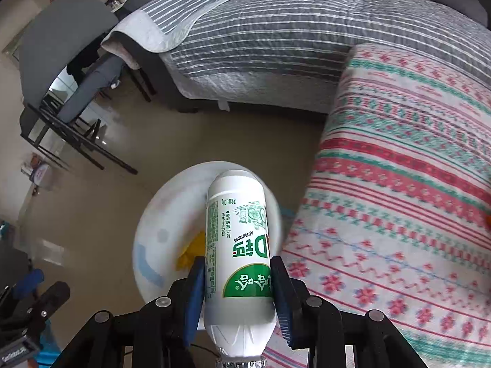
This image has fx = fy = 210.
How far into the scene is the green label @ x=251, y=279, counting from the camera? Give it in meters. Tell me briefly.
The green label @ x=251, y=279 sits 0.094 m from the camera.
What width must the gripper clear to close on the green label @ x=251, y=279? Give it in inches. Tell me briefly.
Width-wise, the green label @ x=251, y=279 comes in at 0.8 in.
